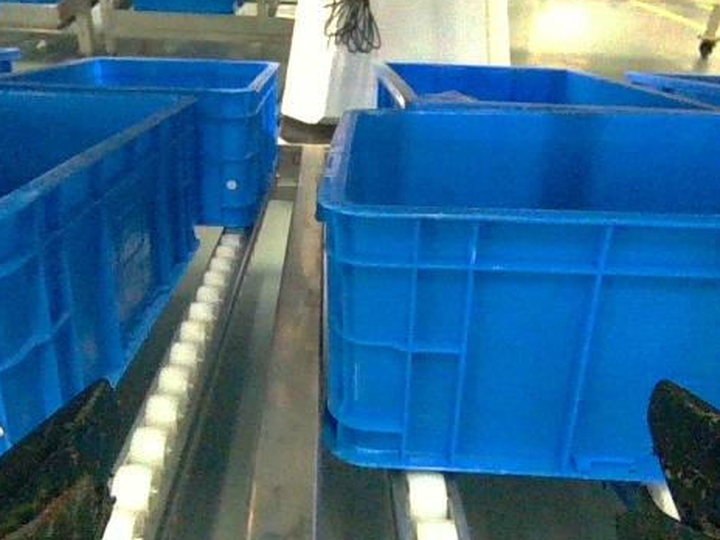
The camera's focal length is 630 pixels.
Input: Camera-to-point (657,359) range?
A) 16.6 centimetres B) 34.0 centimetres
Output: B
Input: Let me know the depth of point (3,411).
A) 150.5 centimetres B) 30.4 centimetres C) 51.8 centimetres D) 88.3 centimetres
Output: B
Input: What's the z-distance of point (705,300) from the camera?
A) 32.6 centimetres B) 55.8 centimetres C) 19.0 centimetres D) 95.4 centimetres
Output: A
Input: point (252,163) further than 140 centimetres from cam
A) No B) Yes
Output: A
